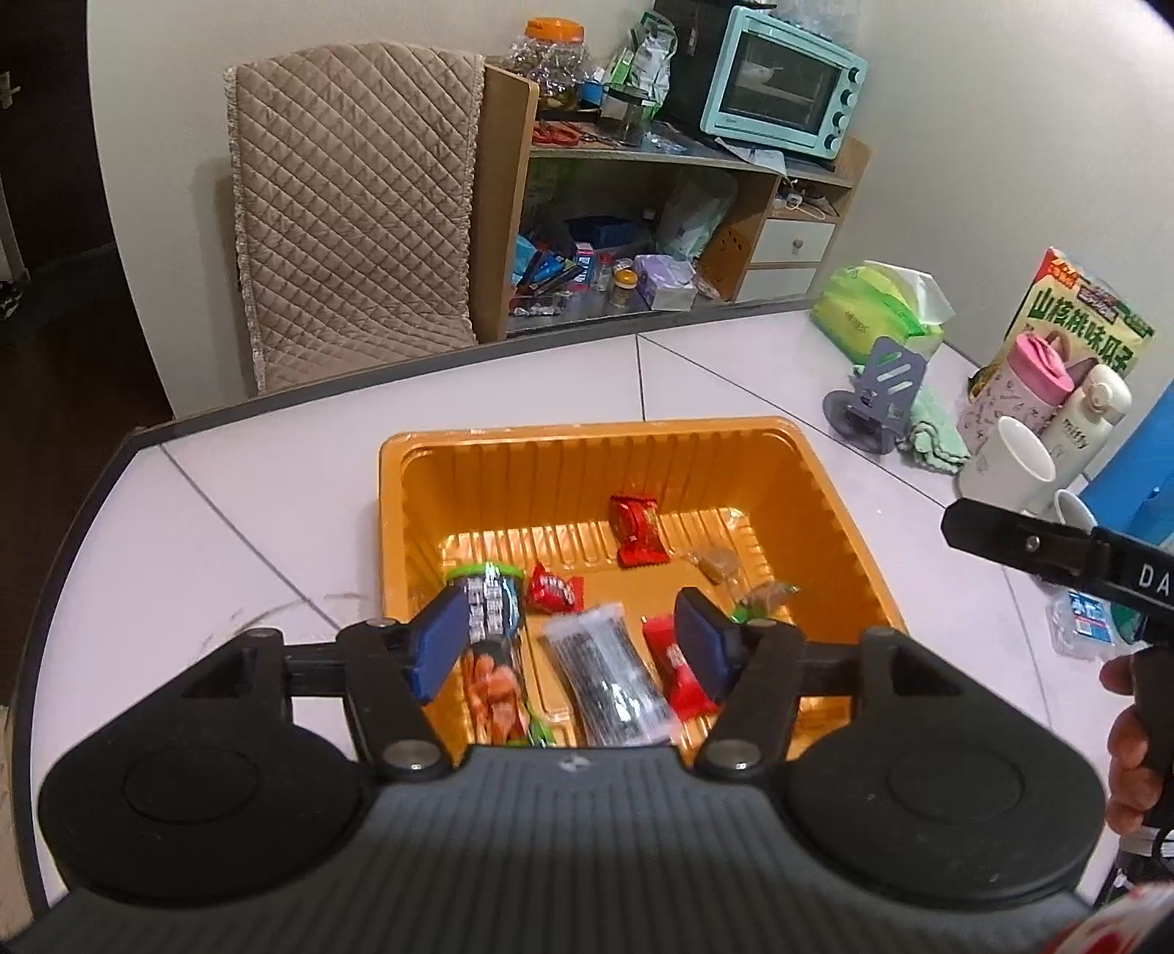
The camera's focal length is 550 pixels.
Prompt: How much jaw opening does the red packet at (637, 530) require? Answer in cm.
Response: Roughly 2.9 cm.

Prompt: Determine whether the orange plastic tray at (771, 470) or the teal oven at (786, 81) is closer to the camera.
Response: The orange plastic tray is nearer.

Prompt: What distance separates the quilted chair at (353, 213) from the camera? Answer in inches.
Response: Depth: 32.2 in.

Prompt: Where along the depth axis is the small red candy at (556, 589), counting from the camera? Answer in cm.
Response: Its depth is about 30.1 cm.

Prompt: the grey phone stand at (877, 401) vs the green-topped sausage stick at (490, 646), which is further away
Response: Looks like the grey phone stand.

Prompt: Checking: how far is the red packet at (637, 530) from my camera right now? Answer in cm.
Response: Close to 34.1 cm.

